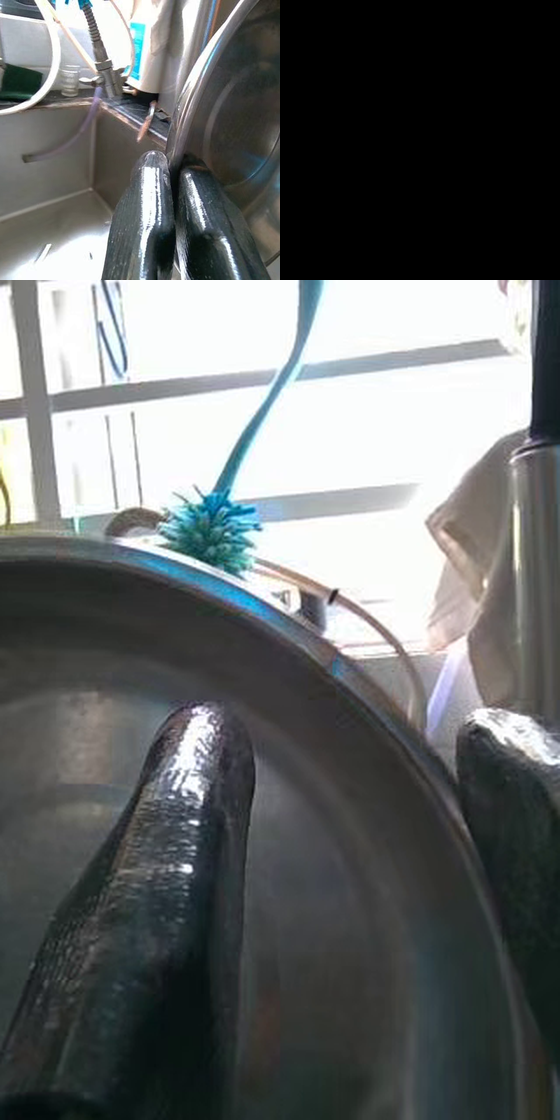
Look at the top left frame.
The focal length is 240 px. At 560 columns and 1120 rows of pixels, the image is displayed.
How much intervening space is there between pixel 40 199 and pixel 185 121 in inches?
19.80

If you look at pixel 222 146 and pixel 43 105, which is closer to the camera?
pixel 222 146

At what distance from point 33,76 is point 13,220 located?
0.923 feet

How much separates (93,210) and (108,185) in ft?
0.224

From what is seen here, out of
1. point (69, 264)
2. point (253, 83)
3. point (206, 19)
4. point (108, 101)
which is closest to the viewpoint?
point (253, 83)

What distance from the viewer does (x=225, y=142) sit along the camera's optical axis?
4.96 inches

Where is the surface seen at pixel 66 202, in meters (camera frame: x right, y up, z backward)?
(-0.163, -0.139, -0.527)

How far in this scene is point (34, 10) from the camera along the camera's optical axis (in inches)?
16.90

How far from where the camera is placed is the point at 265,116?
5.41 inches

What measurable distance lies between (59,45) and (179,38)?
8.78 inches

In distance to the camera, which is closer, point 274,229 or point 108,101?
point 274,229

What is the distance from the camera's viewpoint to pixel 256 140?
0.140 m

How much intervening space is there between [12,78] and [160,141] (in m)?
0.285

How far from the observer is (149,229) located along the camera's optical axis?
5.3 centimetres

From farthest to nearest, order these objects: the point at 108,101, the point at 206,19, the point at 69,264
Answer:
the point at 108,101 → the point at 69,264 → the point at 206,19

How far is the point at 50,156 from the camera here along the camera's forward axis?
0.472 metres

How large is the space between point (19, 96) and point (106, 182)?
0.239 meters

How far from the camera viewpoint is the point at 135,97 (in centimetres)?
51.6

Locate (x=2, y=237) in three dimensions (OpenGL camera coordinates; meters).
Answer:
(-0.249, -0.177, -0.431)

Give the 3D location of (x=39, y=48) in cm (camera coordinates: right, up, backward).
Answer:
(-18.2, 16.5, -42.7)

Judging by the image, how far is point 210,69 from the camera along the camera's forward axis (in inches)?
2.60

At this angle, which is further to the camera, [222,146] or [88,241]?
[88,241]

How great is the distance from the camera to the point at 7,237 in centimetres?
43.3
